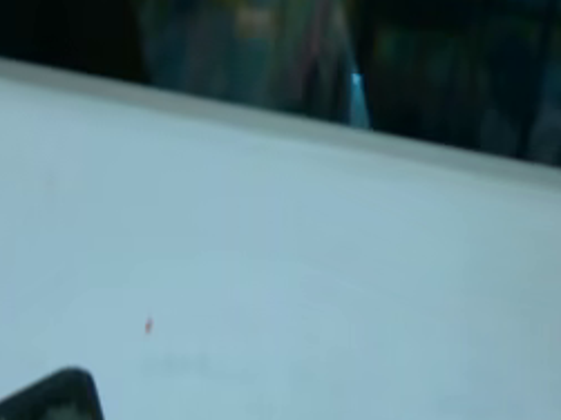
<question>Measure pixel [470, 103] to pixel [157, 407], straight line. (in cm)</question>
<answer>Around 39.4 centimetres.</answer>
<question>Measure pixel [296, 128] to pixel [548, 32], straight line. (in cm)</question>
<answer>Around 24.0 centimetres.</answer>
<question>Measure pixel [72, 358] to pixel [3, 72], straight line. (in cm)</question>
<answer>Around 25.8 centimetres.</answer>
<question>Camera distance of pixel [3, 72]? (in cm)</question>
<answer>It's about 68.5 centimetres away.</answer>
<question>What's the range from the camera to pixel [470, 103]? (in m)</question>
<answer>The camera is 0.623 metres from pixel [470, 103].</answer>
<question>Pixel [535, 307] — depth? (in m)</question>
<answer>Looks like 0.647 metres.</answer>
